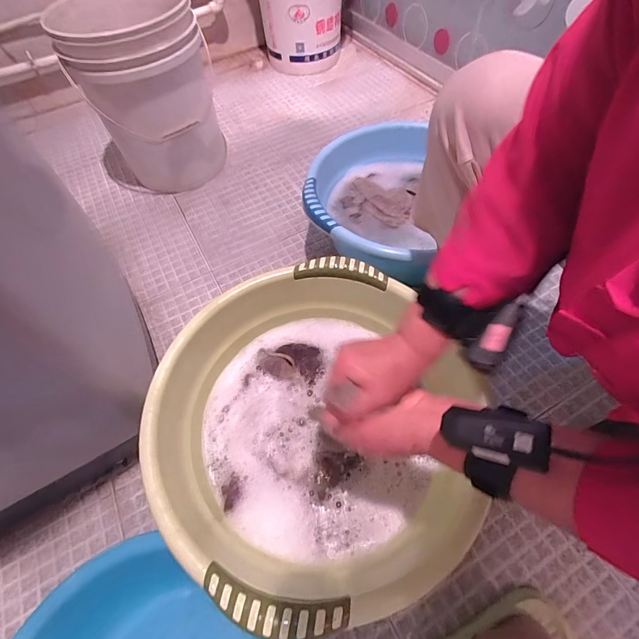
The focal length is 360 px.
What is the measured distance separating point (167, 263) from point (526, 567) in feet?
2.838

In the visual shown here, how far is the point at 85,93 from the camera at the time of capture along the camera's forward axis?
70.1cm

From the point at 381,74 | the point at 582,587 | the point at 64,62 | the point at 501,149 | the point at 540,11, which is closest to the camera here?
the point at 501,149

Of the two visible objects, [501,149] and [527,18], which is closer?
[501,149]

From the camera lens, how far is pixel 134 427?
0.543 metres

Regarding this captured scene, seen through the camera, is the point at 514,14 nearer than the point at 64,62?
No

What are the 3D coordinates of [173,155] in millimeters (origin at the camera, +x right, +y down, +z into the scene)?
(-354, -398, 854)

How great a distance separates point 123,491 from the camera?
59.2 centimetres

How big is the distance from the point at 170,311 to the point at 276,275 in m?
0.315

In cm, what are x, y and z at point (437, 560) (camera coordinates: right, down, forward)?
(12.3, 25.1, 39.0)

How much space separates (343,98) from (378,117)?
13.7 centimetres

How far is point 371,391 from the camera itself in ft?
1.170

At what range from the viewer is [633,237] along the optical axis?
0.654ft

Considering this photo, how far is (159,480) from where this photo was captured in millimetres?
433

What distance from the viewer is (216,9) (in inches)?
45.51

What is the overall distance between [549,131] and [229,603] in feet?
1.655

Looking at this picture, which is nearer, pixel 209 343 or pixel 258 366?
pixel 209 343

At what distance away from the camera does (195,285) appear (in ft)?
2.622

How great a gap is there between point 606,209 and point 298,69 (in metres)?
1.288

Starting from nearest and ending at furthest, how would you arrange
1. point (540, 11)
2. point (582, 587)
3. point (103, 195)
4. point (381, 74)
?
point (582, 587) < point (540, 11) < point (103, 195) < point (381, 74)

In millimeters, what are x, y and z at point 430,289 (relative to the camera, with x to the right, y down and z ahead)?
(111, -31, 364)

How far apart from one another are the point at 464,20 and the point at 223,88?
75.2 centimetres

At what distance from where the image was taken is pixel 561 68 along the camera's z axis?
257 millimetres
